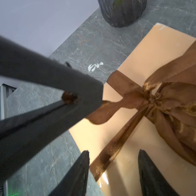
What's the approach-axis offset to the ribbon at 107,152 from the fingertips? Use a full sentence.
The along-axis distance from the fingertips to the ribbon at 107,152 works out to 0.8 centimetres.

